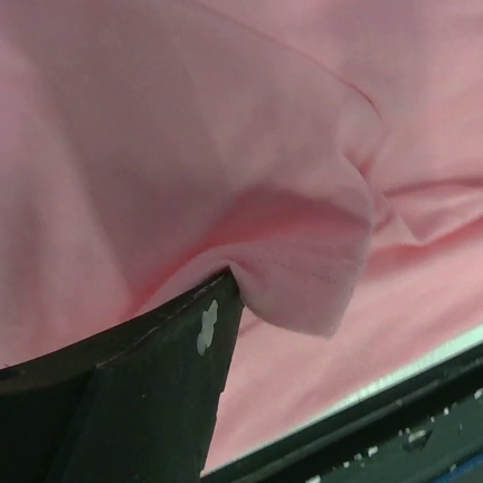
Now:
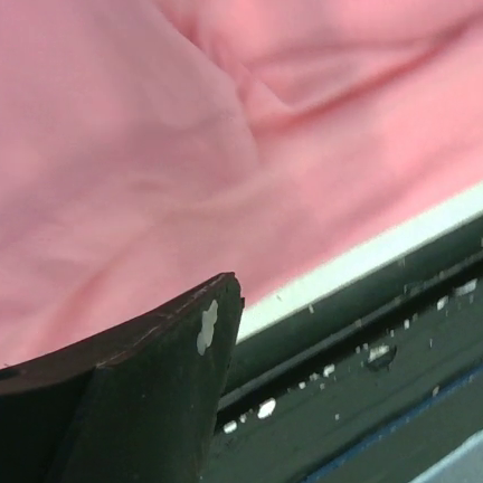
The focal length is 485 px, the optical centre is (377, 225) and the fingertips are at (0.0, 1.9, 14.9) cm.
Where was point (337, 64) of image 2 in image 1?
[464, 202]
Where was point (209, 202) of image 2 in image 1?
[323, 316]
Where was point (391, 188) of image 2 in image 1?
[471, 302]
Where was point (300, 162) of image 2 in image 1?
[408, 282]
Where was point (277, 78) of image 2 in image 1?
[412, 212]
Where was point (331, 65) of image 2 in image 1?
[459, 202]
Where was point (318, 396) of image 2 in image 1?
[356, 474]
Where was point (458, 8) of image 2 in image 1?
out of view
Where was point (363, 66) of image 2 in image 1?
out of view
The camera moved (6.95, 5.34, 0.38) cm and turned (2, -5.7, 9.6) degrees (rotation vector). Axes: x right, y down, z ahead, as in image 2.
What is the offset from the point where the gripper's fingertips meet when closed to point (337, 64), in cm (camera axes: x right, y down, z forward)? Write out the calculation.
Match in image 1: (464, 202)
Lens distortion: small
Without the rotation = (464, 202) rotated by (-2, 5.7, -9.6) degrees = (511, 200)
Parallax in x = 511 - 337 = 174 px
Pixels from centre = 511 - 377 = 134 px
Depth = (focal length × move right - pixels from centre × move ahead) / parallax = (485 × 6.95 - 134 × 0.38) / 174 = (3370.75 - 50.92) / 174 = 3319.83 / 174 = 19.1 cm
Right of the camera = (x - centre x) × depth / focal length = (337 - 377) × 19.1 / 485 = -1.6 cm
Down from the camera = (y - centre y) × depth / focal length = (64 - 225) × 19.1 / 485 = -6.3 cm
From the fingertips = (right, down, depth) - fingertips = (-1.6, -6.3, 19.1) - (0.0, 1.9, 14.9) = (-1.6, -8.2, 4.2) cm
Between the fingers? no
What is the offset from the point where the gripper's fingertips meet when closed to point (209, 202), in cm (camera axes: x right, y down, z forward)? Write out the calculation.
Match in image 1: (323, 316)
Lens distortion: small
Without the rotation = (323, 316) rotated by (-2, 5.7, -9.6) degrees = (388, 337)
Parallax in x = 388 - 209 = 179 px
Pixels from centre = 388 - 377 = 11 px
Depth = (focal length × move right - pixels from centre × move ahead) / parallax = (485 × 6.95 - 11 × 0.38) / 179 = (3370.75 - 4.18) / 179 = 3366.57 / 179 = 18.8 cm
Right of the camera = (x - centre x) × depth / focal length = (209 - 377) × 18.8 / 485 = -6.5 cm
Down from the camera = (y - centre y) × depth / focal length = (202 - 225) × 18.8 / 485 = -0.9 cm
From the fingertips = (right, down, depth) - fingertips = (-6.5, -0.9, 18.8) - (0.0, 1.9, 14.9) = (-6.5, -2.8, 3.9) cm
Between the fingers? no
